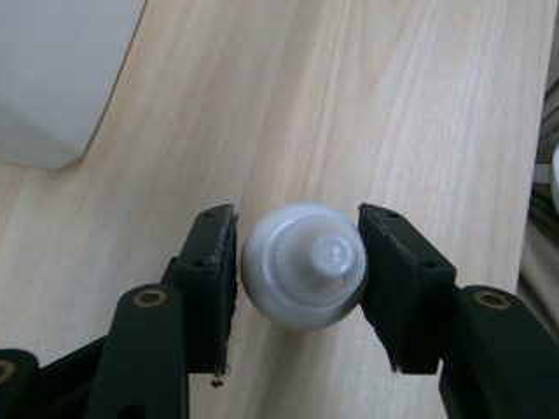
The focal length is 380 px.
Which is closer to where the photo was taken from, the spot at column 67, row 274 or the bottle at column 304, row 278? bottle at column 304, row 278
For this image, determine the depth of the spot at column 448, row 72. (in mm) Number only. 158
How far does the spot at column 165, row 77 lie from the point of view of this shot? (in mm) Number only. 149
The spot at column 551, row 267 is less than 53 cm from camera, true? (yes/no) yes
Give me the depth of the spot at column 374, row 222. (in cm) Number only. 9.4
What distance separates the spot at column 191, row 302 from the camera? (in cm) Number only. 7.4
